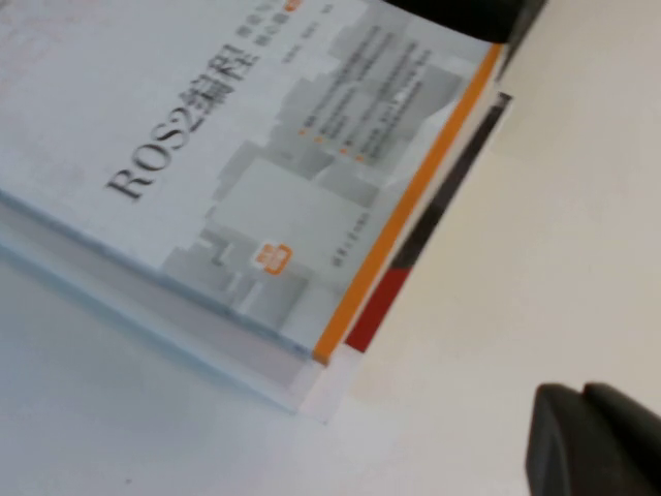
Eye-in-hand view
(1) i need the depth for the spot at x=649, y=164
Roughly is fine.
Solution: About 40 cm.
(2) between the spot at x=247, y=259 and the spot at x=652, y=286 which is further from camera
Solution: The spot at x=652, y=286.
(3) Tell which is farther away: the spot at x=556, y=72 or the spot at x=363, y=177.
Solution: The spot at x=556, y=72.
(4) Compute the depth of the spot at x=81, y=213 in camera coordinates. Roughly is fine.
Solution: About 28 cm.
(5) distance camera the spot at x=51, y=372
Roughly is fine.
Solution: About 31 cm.
